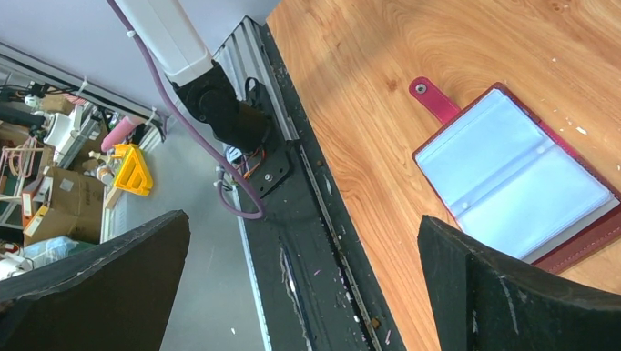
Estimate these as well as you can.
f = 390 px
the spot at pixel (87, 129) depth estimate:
129.1 cm.
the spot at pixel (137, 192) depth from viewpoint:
80.3 cm.
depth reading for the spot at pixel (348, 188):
43.4 cm.
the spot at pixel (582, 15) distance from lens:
31.5 cm.
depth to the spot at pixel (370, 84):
46.3 cm.
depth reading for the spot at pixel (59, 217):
293.0 cm.
